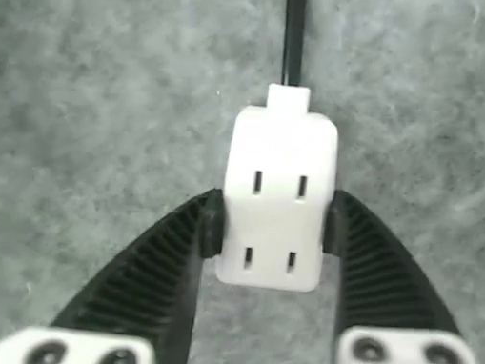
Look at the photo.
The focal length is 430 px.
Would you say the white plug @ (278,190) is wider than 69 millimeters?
no

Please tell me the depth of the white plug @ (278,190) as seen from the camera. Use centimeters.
11.7 centimeters

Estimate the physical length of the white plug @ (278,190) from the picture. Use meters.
0.056 meters

